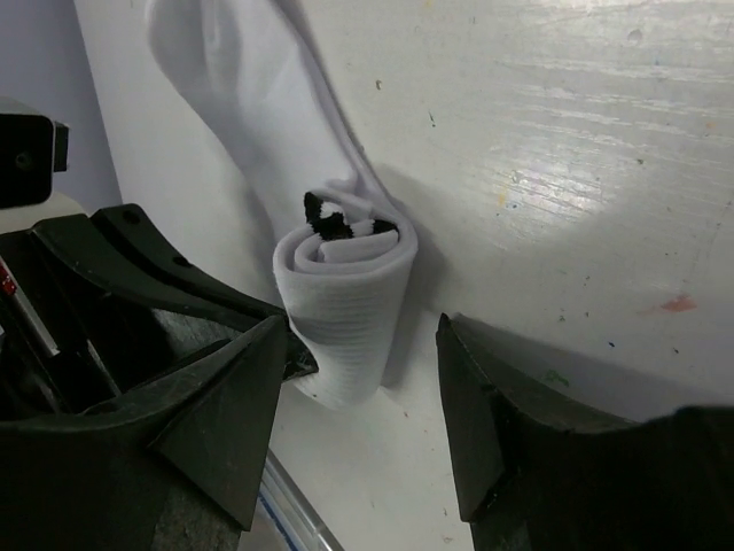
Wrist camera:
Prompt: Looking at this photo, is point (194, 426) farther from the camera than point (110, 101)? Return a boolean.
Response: false

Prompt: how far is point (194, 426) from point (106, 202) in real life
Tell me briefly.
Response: Close to 61.8 centimetres.

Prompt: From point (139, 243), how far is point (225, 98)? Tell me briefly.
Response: Estimated: 7.8 centimetres.

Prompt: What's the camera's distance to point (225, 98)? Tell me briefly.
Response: Estimated at 21.0 centimetres.

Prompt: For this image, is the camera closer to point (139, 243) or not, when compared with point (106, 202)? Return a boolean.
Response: true

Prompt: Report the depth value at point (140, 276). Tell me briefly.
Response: 18.1 centimetres or so.

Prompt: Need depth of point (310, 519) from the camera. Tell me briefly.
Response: Estimated at 32.1 centimetres.

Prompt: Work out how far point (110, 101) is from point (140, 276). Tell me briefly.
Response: Approximately 38.2 centimetres.

